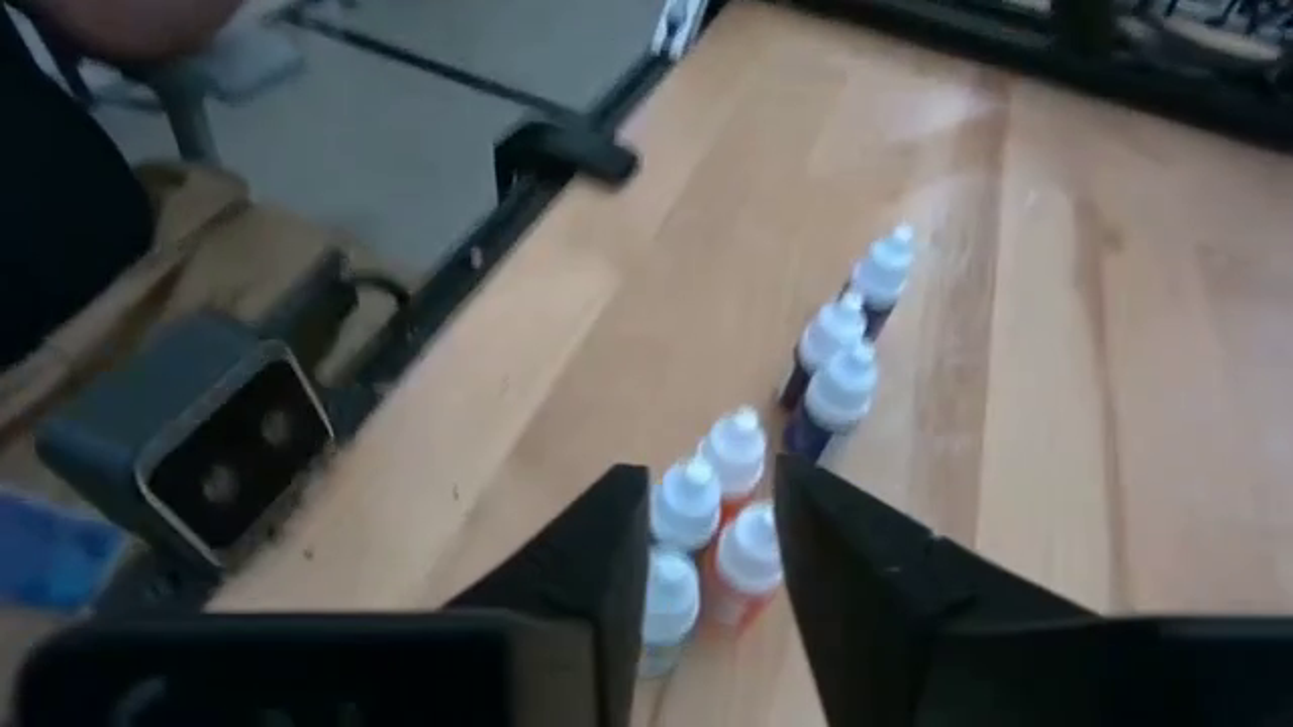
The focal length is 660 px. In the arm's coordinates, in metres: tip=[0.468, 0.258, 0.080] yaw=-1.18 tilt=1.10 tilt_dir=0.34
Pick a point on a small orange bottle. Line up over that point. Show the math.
Small orange bottle: at (742, 558)
Where the gripper would land: (682, 577)
Offset right in the picture ~ 0.014 m
Offset up in the picture ~ 0.007 m
Picture right, in the arm's axes = (cos(yaw), sin(yaw)) = (cos(-1.18), sin(-1.18)) = (0.381, -0.925)
Picture up, in the arm's axes = (-sin(yaw), cos(yaw)) = (0.925, 0.381)
Move = offset right * picture right + offset up * picture up = 0.014 * (0.381, -0.925) + 0.007 * (0.925, 0.381) = (0.012, -0.010) m
New position = tip + move = (0.468, 0.258) + (0.012, -0.010) = (0.480, 0.248) m
Distance to move = sqrt(0.012**2 + (-0.010)**2) = 0.016 m
Lined up already (within 0.02 m)? 0.016 < 0.02, so yes
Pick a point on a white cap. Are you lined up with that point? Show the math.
White cap: at (734, 445)
Where the gripper would land: (682, 577)
Offset right in the picture ~ 0.013 m
Offset up in the picture ~ 0.031 m
Picture right, in the arm's axes = (cos(yaw), sin(yaw)) = (cos(-1.18), sin(-1.18)) = (0.381, -0.925)
Picture up, in the arm's axes = (-sin(yaw), cos(yaw)) = (0.925, 0.381)
Move = offset right * picture right + offset up * picture up = 0.013 * (0.381, -0.925) + 0.031 * (0.925, 0.381) = (0.034, 0.000) m
New position = tip + move = (0.468, 0.258) + (0.034, 0.000) = (0.502, 0.258) m
Distance to move = sqrt(0.034**2 + 0.000**2) = 0.034 m
Lined up (within 0.02 m)? 0.034 >= 0.02, so no
